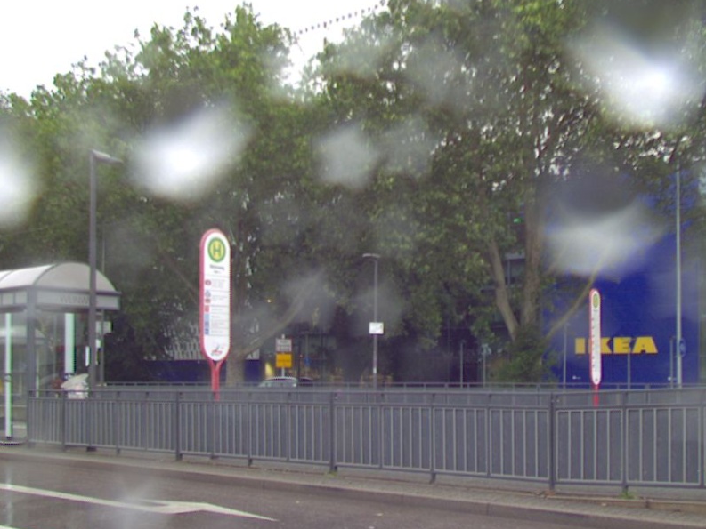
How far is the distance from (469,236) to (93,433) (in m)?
19.9

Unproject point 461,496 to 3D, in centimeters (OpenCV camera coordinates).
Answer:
(106, 221, 855)

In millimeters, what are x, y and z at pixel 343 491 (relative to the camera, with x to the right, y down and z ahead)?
(-105, 2344, 9276)

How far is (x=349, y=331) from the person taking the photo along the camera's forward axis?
201 ft

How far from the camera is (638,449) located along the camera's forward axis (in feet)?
25.9

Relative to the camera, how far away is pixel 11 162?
1548 inches

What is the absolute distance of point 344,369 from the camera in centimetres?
5990

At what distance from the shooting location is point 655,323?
2284 inches

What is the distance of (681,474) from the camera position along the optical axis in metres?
7.70

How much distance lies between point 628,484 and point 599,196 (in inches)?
1307

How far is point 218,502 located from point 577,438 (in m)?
5.18

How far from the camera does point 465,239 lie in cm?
3191

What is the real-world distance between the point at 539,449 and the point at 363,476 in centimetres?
222

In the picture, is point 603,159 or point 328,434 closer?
point 328,434

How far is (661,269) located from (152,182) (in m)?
33.7

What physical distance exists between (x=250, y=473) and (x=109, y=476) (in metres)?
2.26

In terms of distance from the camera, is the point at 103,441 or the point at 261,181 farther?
the point at 261,181

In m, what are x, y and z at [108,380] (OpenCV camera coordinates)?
(-19.38, 8.90, 69.40)

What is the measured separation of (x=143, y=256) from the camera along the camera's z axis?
4747cm

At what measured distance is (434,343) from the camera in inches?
1944

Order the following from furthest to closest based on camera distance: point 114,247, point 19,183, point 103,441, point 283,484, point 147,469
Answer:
1. point 114,247
2. point 19,183
3. point 103,441
4. point 147,469
5. point 283,484

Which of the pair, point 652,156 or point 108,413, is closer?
point 108,413

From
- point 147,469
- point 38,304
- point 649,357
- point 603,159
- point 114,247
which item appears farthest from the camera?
point 649,357
